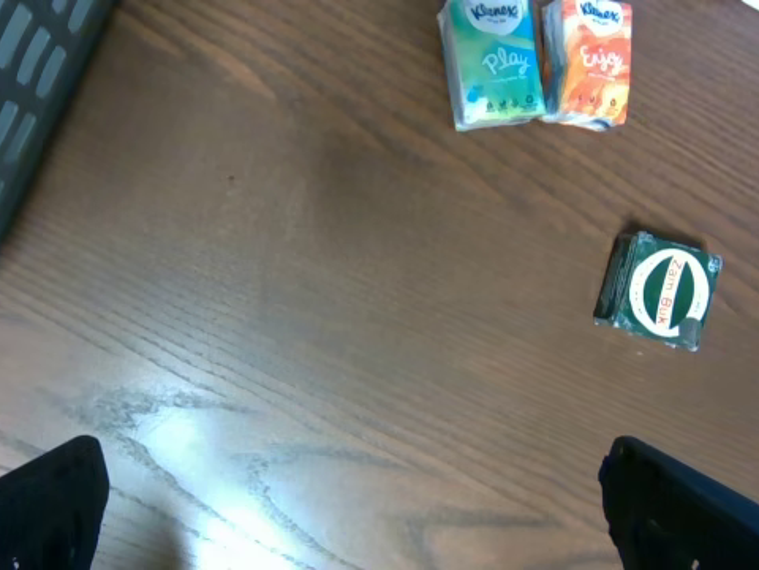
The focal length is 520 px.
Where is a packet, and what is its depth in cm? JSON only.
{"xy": [489, 29], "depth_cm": 29.9}
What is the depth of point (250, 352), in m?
0.32
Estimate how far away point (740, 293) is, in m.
0.36
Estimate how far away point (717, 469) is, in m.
0.36
